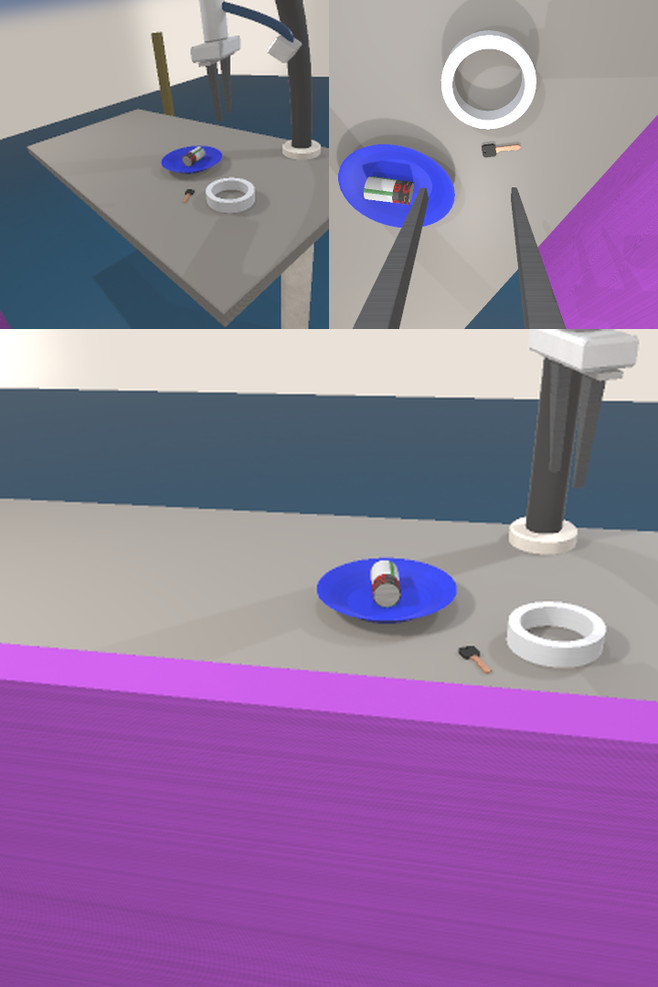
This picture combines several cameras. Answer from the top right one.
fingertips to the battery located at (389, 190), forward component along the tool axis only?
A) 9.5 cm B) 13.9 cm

B)

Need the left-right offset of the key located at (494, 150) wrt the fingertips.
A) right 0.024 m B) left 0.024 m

A)

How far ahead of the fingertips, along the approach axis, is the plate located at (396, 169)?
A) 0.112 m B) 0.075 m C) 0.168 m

C)

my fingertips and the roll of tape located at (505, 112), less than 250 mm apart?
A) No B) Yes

B)

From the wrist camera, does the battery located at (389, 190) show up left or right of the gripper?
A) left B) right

A)

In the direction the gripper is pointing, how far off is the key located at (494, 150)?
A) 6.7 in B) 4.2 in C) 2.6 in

A)

